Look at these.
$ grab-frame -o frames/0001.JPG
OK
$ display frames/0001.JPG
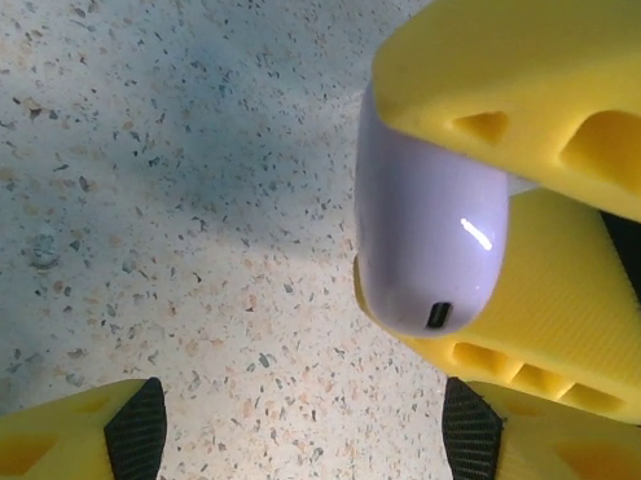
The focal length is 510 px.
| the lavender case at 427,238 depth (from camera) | 7.1 cm |
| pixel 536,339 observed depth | 9.7 cm |
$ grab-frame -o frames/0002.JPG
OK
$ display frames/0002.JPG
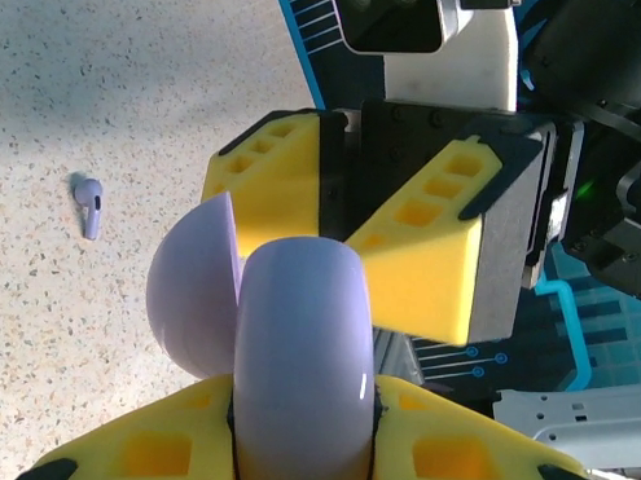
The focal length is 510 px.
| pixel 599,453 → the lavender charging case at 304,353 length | 42.9 cm |
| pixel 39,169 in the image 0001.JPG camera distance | 10.8 cm |
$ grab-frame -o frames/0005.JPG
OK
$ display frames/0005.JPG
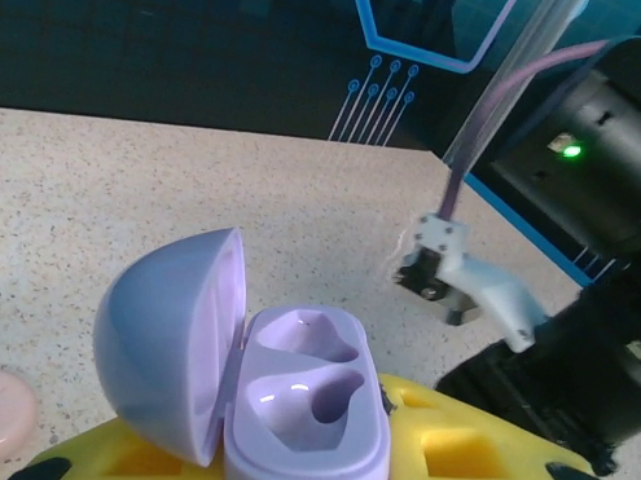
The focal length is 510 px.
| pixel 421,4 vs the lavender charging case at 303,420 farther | Pixel 421,4 |
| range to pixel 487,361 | 21.1 cm |
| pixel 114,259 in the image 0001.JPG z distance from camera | 11.9 cm |
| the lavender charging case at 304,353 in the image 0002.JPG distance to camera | 6.6 cm |
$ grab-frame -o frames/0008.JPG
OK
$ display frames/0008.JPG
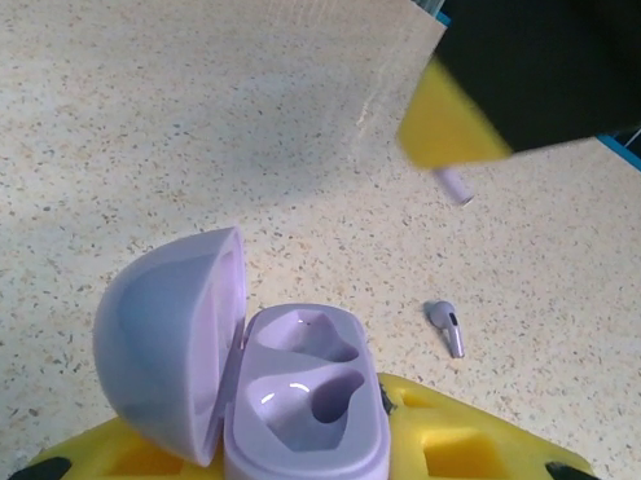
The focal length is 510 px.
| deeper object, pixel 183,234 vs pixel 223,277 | Pixel 183,234 |
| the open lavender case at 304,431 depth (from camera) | 6.6 cm |
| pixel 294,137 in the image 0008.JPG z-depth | 36.7 cm |
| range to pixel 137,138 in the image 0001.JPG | 13.0 cm |
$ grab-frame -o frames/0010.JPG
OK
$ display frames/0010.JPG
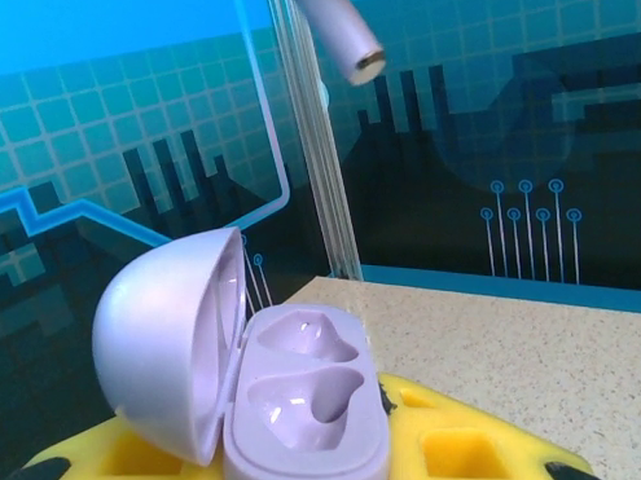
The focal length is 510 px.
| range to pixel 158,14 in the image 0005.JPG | 48.6 cm |
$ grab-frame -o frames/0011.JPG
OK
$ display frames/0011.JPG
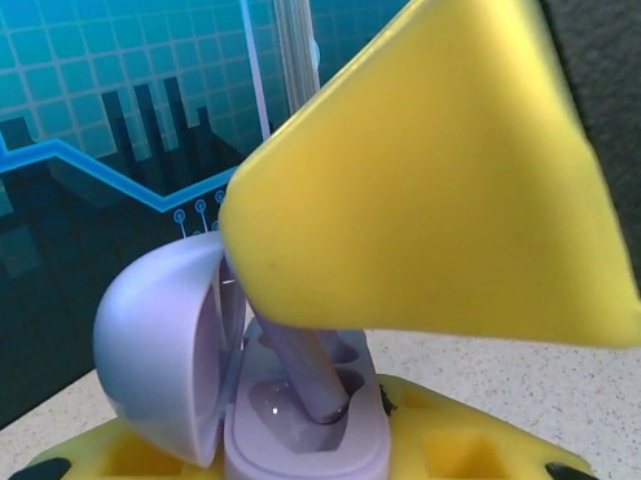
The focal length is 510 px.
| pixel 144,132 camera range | 59.2 cm |
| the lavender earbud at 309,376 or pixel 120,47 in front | The lavender earbud at 309,376 |
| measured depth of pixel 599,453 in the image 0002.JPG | 40.4 cm |
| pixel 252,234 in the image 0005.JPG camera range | 47.3 cm |
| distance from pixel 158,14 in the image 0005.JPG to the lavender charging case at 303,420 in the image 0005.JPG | 51.1 cm |
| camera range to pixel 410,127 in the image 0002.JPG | 18.2 cm |
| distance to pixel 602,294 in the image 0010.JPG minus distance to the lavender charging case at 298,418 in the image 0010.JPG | 56.4 cm |
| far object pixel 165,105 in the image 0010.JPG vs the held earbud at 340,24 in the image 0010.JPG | Pixel 165,105 in the image 0010.JPG |
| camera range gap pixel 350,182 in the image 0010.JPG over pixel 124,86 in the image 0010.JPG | 25.3 cm |
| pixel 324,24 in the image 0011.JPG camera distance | 72.8 cm |
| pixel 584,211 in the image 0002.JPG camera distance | 24.5 cm |
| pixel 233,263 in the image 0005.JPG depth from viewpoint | 8.1 cm |
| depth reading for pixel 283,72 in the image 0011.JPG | 76.1 cm |
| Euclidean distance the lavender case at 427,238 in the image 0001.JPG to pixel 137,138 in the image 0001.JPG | 9.1 cm |
